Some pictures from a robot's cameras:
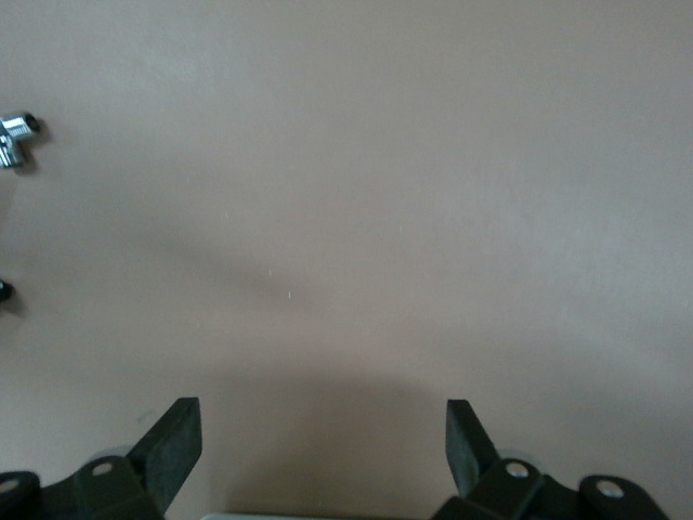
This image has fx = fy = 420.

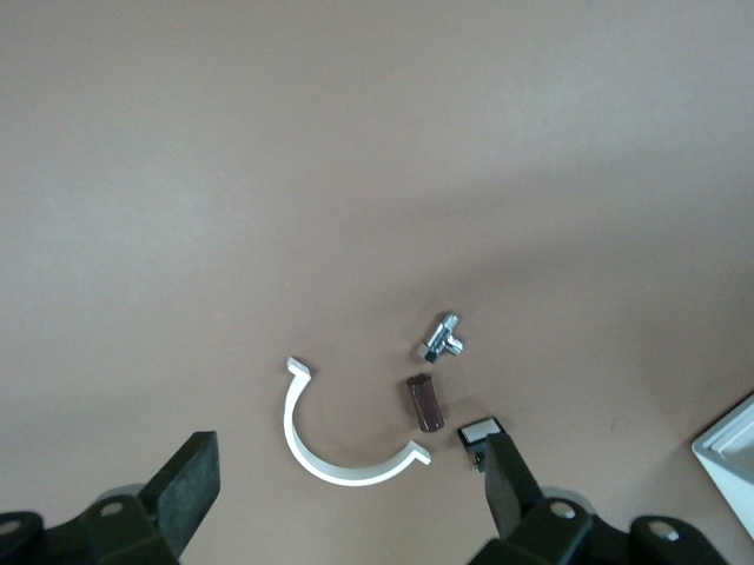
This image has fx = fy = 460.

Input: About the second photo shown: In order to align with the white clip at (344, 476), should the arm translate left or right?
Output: Left.
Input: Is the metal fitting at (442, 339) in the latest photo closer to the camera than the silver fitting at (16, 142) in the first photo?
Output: No.
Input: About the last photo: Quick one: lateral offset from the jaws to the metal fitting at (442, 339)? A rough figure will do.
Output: 78 mm to the right.
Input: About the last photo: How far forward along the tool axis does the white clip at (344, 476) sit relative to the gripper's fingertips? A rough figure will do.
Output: 343 mm.
